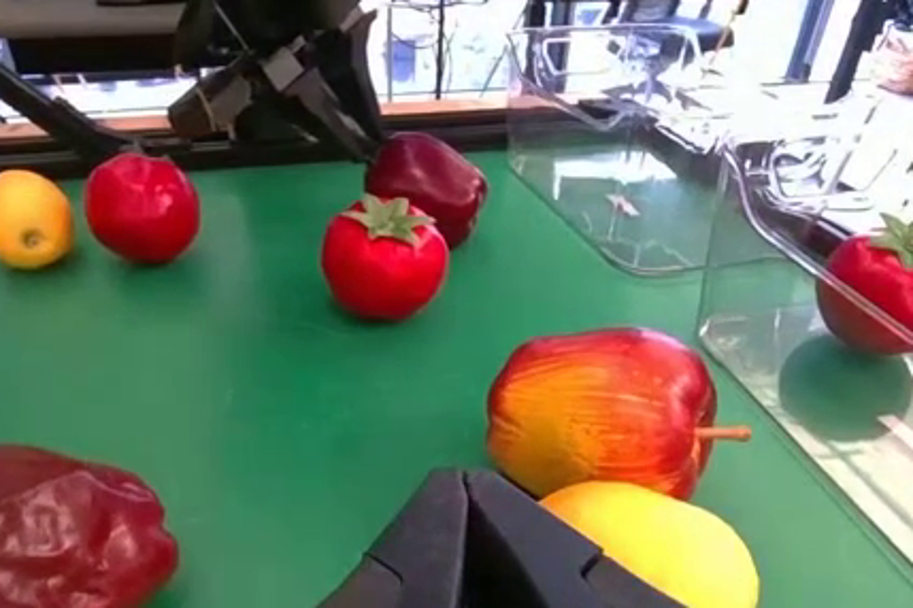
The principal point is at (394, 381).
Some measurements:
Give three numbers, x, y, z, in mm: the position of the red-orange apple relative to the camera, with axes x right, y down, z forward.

70, 3, 247

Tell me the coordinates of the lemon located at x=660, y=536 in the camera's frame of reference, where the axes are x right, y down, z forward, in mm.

77, 47, 210

